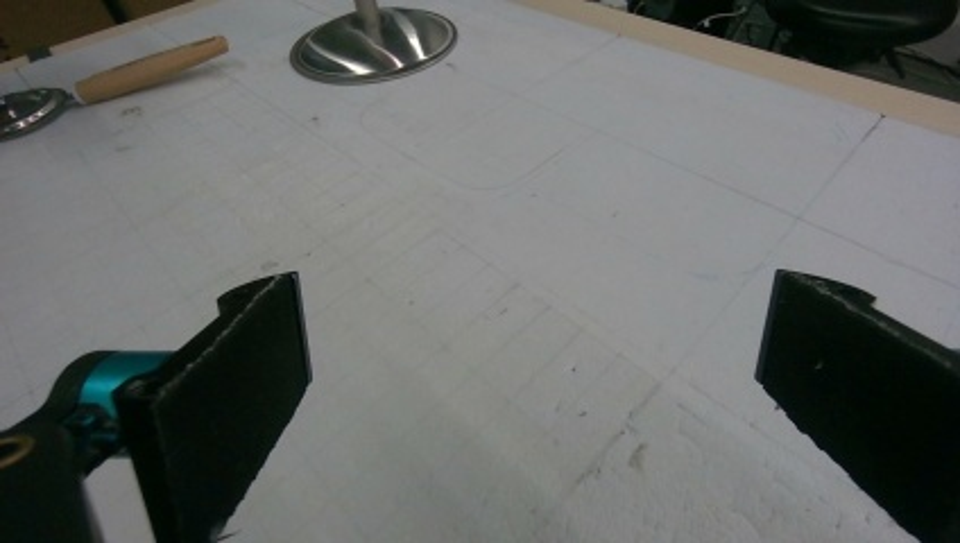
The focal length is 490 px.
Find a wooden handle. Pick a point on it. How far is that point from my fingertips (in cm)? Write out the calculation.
Where the fingertips would meet: pixel (518, 299), depth ≈ 11.2 cm
Wooden handle: pixel (146, 73), depth ≈ 39.6 cm
Forward = object depth - fingertip depth = 39.6 - 11.2 = 28.4 cm
Right of the fingertips ≈ -27.9 cm
Down from the fingertips ≈ -16.7 cm
Distance = sqrt(forward^2 + right^2 + down^2) = sqrt(28.4^2 + (-27.9)^2 + (-16.7)^2) = 43.2 cm
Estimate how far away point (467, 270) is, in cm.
24.7
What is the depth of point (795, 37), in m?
0.972
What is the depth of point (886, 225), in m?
0.248
